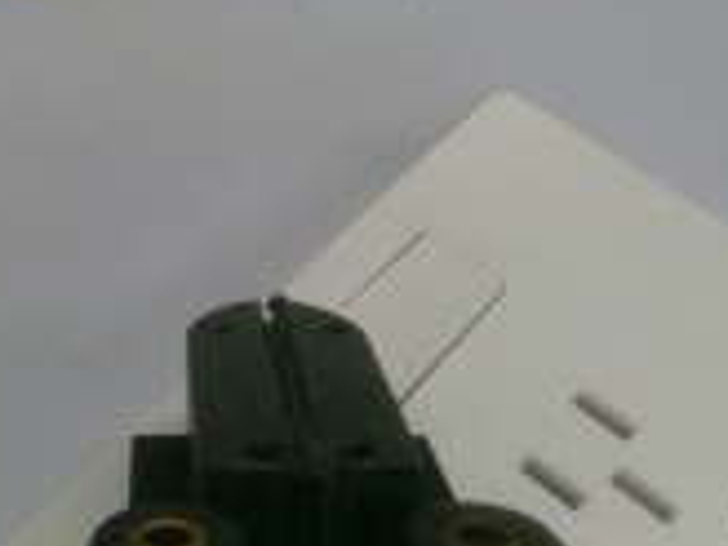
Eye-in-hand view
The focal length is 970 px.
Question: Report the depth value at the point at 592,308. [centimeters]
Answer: It's 13.9cm away.

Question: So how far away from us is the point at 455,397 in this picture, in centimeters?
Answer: 12.5cm from the camera.

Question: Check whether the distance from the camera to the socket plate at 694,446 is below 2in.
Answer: nope

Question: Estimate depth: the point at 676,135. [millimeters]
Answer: Estimated at 203mm.

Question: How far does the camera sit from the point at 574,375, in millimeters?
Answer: The camera is 131mm from the point at 574,375.

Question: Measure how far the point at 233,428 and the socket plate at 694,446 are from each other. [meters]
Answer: They're about 0.070m apart.

